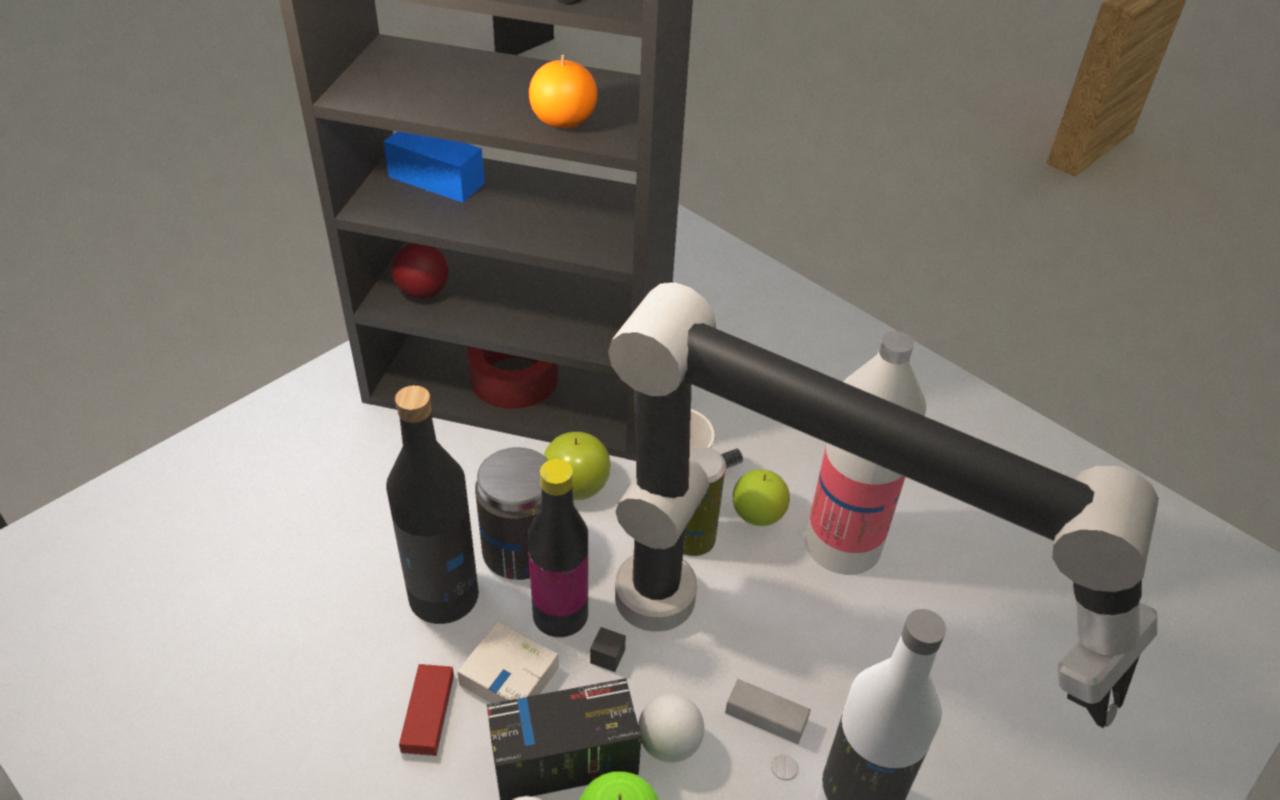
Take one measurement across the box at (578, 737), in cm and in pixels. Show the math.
Real size ≈ 13.3 cm
Opposite edges: (493, 753), (638, 726)
Apparent size = √((638 − 493)² + (753 − 726)²) = 147 px
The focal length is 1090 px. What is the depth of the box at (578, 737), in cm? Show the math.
Depth = focal length × real size ÷ apparent size = 1090 × 13.3 ÷ 147 = 98.6 cm
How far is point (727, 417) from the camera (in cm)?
138.7
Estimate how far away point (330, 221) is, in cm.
118.3
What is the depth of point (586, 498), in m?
1.261
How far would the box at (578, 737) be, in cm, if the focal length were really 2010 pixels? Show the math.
Depth = focal length × real size ÷ apparent size = 2010 × 13.3 ÷ 147 = 181.9 cm
